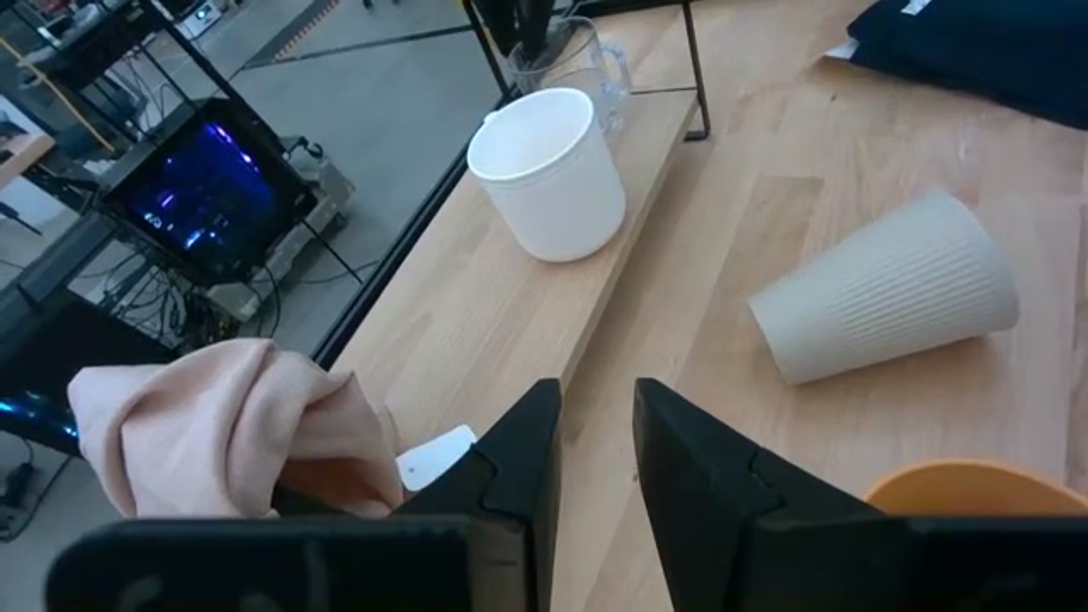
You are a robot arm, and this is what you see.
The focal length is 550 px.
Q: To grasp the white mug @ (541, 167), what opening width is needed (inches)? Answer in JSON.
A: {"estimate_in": 3.1}
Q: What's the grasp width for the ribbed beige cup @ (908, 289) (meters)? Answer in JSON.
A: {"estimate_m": 0.068}
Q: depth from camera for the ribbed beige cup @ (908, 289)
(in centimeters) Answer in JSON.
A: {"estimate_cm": 26.4}
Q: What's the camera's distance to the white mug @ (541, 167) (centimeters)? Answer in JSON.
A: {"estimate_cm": 31.8}
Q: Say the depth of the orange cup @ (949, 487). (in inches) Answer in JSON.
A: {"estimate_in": 7.3}
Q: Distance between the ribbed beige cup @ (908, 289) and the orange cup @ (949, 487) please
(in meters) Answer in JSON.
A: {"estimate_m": 0.112}
